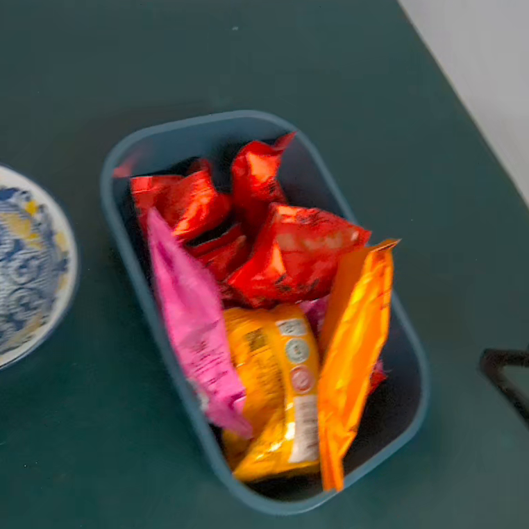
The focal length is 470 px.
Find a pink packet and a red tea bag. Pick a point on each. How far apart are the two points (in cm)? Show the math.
Pink packet: pixel (185, 282), depth ≈ 26.2 cm
Red tea bag: pixel (305, 239), depth ≈ 29.9 cm
Offset in the image plane ≈ 7.5 cm
Depth offset = 29.9 - 26.2 = 3.7 cm
Distance = √(offset in the image plane² + depth offset²) = √(7.5² + 3.7²) = 8.4 cm
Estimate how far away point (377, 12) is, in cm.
53.8
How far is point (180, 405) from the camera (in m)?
0.316
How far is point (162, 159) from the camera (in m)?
0.318
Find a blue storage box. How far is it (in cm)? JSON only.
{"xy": [212, 137], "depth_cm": 32.8}
